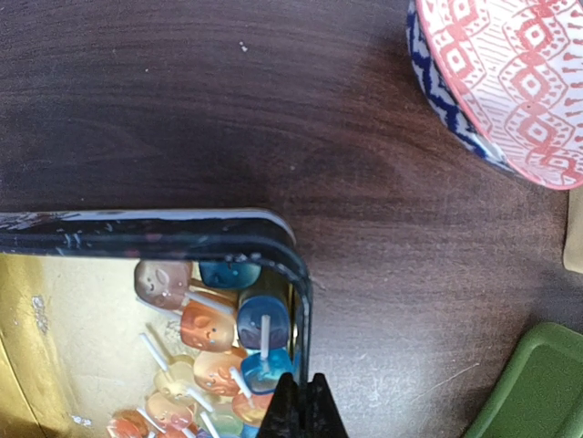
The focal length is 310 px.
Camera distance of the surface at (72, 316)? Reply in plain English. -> The distance from the camera to the surface at (72, 316) is 11.4 centimeters.
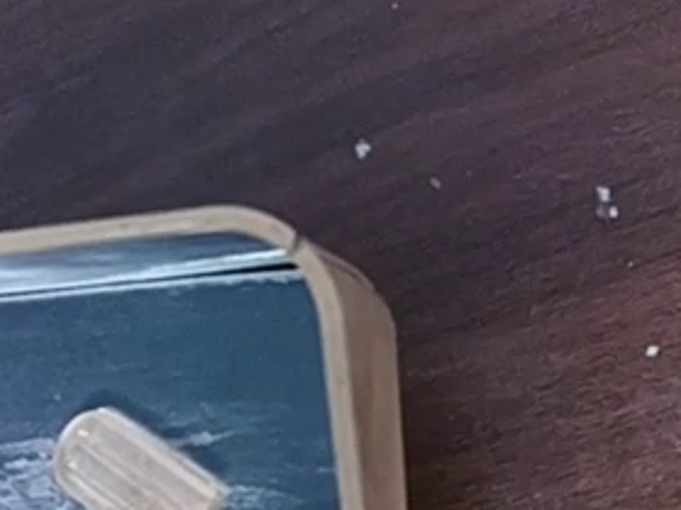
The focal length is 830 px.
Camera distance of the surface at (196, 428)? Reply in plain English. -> The distance from the camera to the surface at (196, 428) is 13.3 centimeters.
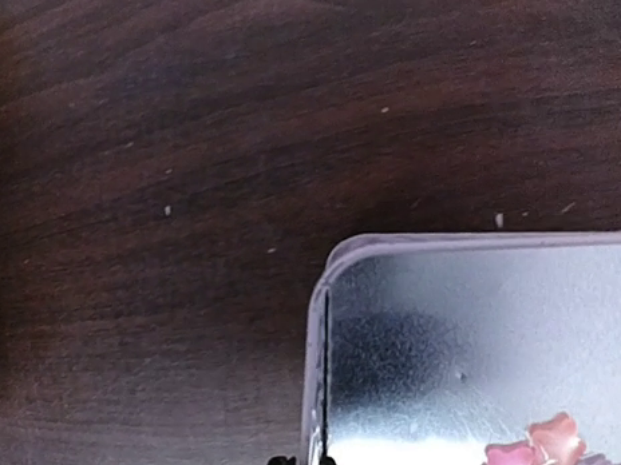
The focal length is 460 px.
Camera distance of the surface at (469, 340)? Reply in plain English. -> The distance from the camera to the surface at (469, 340) is 12.6 centimeters.
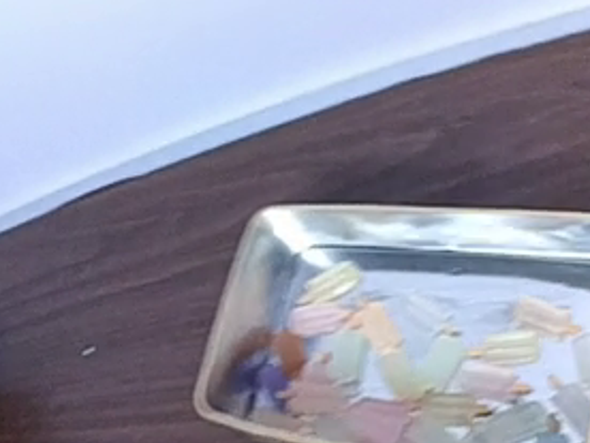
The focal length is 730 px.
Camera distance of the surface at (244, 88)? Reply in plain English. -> The distance from the camera to the surface at (244, 88) is 49.9 centimeters.
